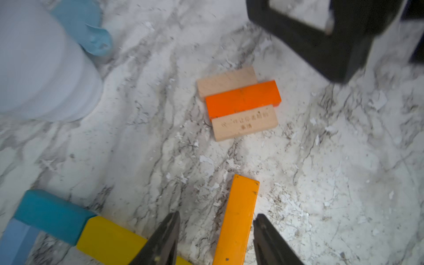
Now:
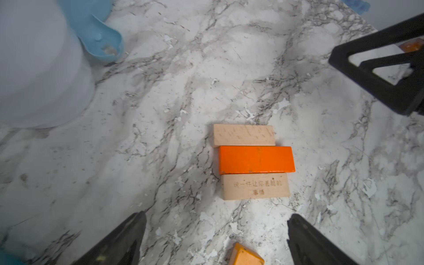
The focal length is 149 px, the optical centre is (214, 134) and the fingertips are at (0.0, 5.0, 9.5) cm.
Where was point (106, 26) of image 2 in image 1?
[96, 28]
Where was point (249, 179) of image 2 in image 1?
[235, 117]
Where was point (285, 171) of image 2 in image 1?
[270, 103]
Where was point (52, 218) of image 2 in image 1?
[94, 178]
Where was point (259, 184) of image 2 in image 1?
[246, 119]
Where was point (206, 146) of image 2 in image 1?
[196, 103]
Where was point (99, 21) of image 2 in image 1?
[91, 26]
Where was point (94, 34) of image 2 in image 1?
[89, 37]
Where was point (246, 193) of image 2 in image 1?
[234, 130]
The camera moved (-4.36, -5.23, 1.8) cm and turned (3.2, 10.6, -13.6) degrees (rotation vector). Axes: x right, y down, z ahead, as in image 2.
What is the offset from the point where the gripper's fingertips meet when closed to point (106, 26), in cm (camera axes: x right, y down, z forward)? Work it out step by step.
In image 1: (96, 28)
Lens distortion: small
Without the rotation = (96, 28) rotated by (-3.2, -10.6, 13.6) degrees = (84, -7)
Shift in y = -7 − 26 = -33 px
Pixels from centre = -7 − 134 = -141 px
Depth = (focal length × move down − pixels from centre × move ahead) ÷ shift = (149 × (-5.23) − (-141) × 1.8) ÷ (-33) = (-779.27 − (-253.8)) ÷ (-33) = -525.47 ÷ (-33) = 15.9 cm
Right of the camera ≈ -11.5 cm
Down from the camera ≈ -10.8 cm
Offset = (right, down, depth) − fingertips = (-11.5, -10.8, 15.9) − (0.0, 5.0, 9.5) = (-11.5, -15.8, 6.4) cm
If I closed now, would that point be between the fingertips? no
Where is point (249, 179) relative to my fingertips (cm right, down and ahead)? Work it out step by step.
In image 1: (235, 117)
Lens distortion: small, but non-square pixels can throw off triangulation
Depth by eye ≈ 16.5 cm
Right of the camera ≈ 3.9 cm
Down from the camera ≈ 4.6 cm
Offset = (right, down, depth) − fingertips = (3.9, 4.6, 16.5) − (0.0, 5.0, 9.5) = (3.9, -0.4, 7.0) cm
If I closed now, would that point be between the fingertips? no
